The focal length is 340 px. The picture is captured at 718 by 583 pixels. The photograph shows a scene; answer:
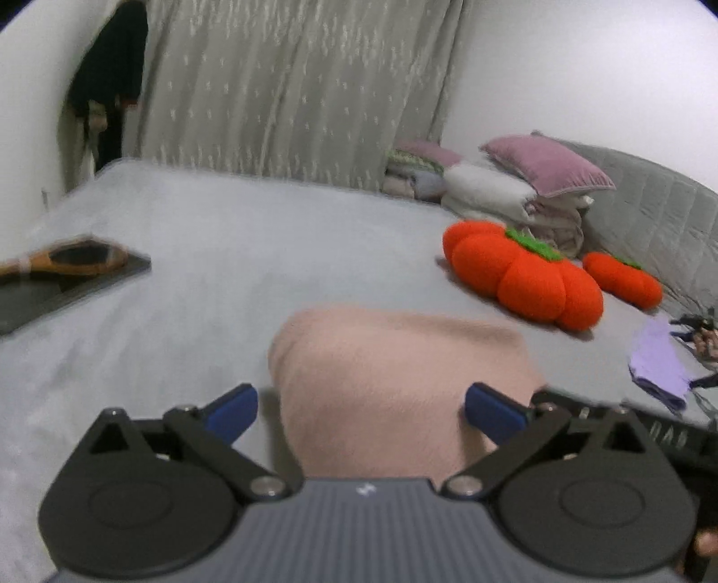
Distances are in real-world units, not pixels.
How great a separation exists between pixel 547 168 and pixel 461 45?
1.860m

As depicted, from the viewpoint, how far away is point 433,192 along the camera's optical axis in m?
1.912

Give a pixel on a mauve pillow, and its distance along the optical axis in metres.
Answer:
[545, 163], 1.164 metres

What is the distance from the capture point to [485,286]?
55.3 cm

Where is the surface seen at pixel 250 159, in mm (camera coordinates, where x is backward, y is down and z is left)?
(-1943, -975, 754)

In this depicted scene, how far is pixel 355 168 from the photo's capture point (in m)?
2.293

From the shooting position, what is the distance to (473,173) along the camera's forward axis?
144.2 cm

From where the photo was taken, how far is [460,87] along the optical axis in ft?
7.300

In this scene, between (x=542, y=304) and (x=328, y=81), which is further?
(x=328, y=81)

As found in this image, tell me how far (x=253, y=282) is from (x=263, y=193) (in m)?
0.621

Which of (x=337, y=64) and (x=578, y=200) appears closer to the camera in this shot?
(x=578, y=200)

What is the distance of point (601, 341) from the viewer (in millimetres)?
547

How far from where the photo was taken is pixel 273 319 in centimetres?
35.2

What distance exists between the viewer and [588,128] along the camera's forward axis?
1402 millimetres

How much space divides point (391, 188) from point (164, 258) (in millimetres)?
2082

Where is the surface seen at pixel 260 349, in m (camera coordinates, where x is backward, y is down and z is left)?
(-0.302, 0.039, 0.099)

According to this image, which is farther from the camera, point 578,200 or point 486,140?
point 486,140

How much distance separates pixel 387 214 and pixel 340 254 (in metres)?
0.509
